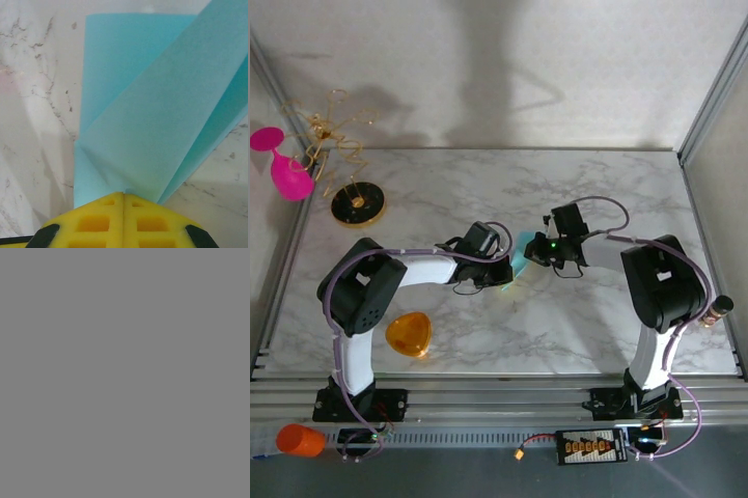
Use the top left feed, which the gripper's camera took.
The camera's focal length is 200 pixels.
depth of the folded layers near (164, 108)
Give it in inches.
2.9 in
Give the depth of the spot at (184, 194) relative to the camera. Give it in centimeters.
8.1 cm
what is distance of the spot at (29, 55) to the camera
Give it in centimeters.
13.7 cm
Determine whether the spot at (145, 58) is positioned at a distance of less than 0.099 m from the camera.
Yes
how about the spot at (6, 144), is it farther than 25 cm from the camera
No
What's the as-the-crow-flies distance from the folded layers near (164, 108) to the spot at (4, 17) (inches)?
5.9 in
